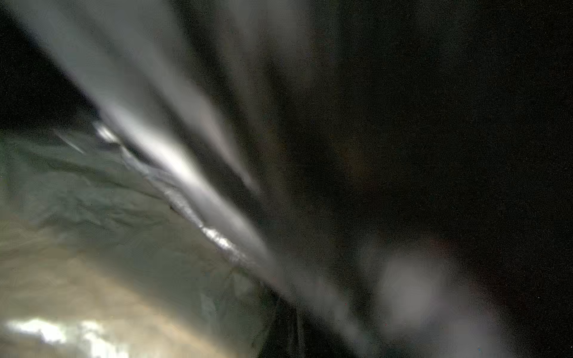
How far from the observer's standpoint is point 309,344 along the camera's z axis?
0.06m
